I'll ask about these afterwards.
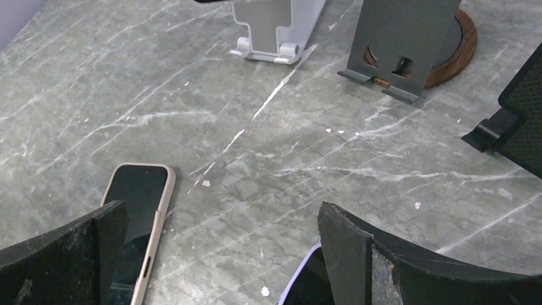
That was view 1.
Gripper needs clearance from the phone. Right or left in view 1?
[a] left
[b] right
[b]
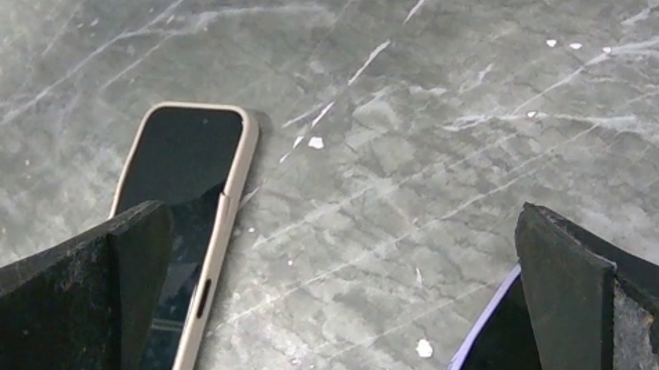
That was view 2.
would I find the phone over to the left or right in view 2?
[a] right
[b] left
[b]
